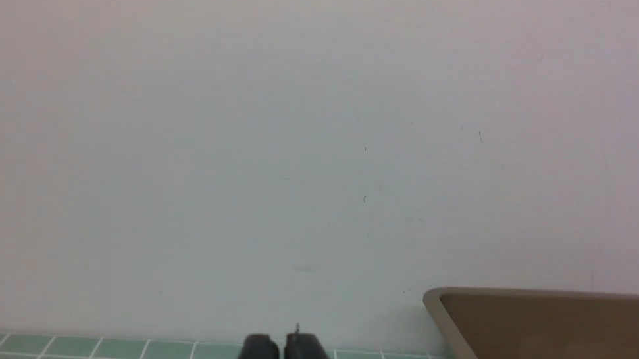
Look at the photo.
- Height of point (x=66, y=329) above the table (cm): 0.0
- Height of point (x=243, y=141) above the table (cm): 19.7
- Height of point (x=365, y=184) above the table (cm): 16.7
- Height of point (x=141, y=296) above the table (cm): 3.9
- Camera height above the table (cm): 28.4
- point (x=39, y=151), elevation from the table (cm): 17.4
